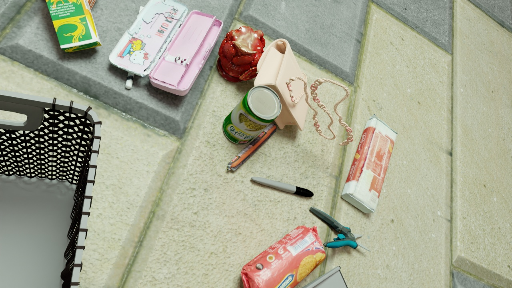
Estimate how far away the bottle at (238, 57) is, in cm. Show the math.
Edges: (241, 26), (241, 81)
Physical span across the view ≈ 10.8 cm
Apparent span = 81 − 26 = 55 px
Focal length ≈ 370 px
Depth = focal length × physical span / apparent span = 370 × 10.8 / 55 = 72.7 cm
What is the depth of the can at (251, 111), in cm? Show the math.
Edges: (273, 90), (230, 141)
Physical span across the view ≈ 12.2 cm
Apparent span = √((273 − 230)² + (141 − 90)²) = 67 px
Depth = focal length × physical span / apparent span = 370 × 12.2 / 67 = 67.4 cm
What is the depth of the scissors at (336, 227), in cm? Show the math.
Edges: (310, 208), (369, 250)
Physical span across the view ≈ 14.3 cm
Apparent span = √((369 − 310)² + (250 − 208)²) = 72 px
Depth = focal length × physical span / apparent span = 370 × 14.3 / 72 = 73.5 cm
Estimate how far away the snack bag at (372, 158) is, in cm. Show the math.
Edges: (384, 123), (356, 208)
Physical span across the view ≈ 19.9 cm
Apparent span = √((384 − 356)² + (208 − 123)²) = 89 px
Depth = focal length × physical span / apparent span = 370 × 19.9 / 89 = 82.7 cm
